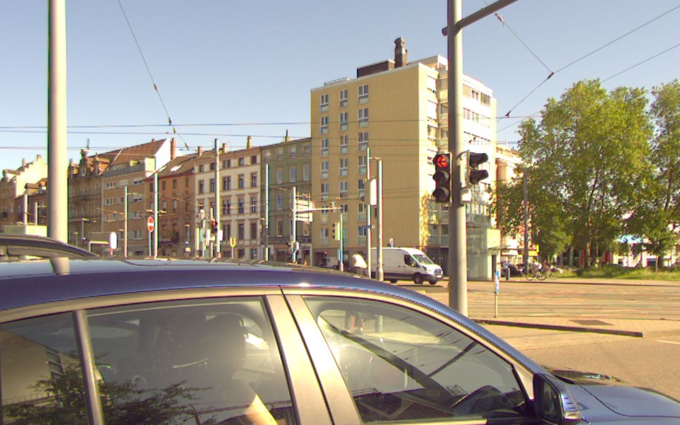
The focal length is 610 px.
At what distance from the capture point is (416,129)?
69.6 meters

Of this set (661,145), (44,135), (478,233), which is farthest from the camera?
(661,145)

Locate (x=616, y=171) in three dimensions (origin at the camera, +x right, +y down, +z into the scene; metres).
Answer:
(26.58, -3.72, 61.97)

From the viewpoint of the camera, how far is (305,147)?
79.5 meters

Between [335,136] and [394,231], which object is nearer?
[394,231]

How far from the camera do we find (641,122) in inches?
2816

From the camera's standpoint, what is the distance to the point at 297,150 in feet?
263

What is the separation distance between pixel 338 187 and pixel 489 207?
17941 millimetres

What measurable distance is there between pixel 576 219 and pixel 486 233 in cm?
2803

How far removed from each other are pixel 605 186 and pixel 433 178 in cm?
7123

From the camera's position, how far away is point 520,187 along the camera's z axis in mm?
64050

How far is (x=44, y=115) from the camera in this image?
8.22 meters

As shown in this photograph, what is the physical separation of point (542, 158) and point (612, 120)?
33.3 feet

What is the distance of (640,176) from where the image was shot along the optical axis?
211ft

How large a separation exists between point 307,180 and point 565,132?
3032 cm

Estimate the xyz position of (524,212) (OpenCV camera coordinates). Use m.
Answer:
(19.36, 0.05, 66.70)

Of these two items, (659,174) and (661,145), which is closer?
(661,145)

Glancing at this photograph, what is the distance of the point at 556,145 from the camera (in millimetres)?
67994

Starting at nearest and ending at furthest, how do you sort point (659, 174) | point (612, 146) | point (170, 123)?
point (170, 123), point (612, 146), point (659, 174)

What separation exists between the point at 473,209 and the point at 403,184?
12.1 meters

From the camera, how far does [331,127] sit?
76525 mm

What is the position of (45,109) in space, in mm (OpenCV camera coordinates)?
(-4075, -1371, 8226)

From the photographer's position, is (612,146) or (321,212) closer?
(612,146)
